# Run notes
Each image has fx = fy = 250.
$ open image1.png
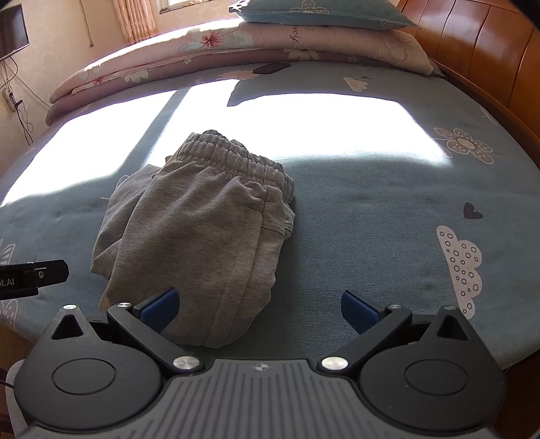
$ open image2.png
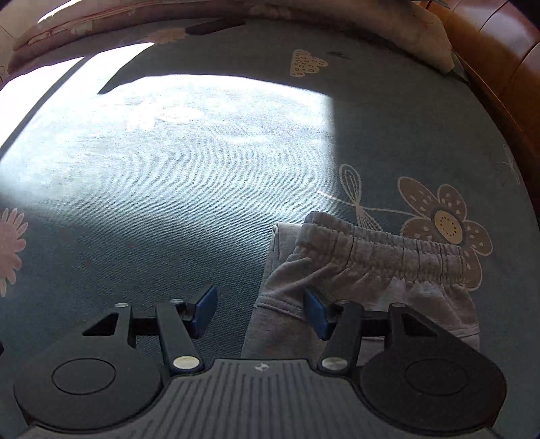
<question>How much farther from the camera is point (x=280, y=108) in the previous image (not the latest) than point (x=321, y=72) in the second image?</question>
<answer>15.7 centimeters</answer>
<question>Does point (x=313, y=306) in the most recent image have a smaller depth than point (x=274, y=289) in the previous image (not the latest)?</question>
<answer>yep</answer>
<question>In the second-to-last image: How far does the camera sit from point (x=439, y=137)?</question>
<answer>43.5 centimeters</answer>
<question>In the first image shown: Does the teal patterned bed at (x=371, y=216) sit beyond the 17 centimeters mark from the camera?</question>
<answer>yep</answer>
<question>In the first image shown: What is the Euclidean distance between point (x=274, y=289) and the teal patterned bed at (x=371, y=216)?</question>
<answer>16.4 centimeters</answer>
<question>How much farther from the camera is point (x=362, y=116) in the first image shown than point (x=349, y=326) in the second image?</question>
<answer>41.6 centimeters</answer>
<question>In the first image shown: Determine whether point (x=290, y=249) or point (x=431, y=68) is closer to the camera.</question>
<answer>point (x=290, y=249)</answer>
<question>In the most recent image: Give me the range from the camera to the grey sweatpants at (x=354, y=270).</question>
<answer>16.7 centimeters</answer>
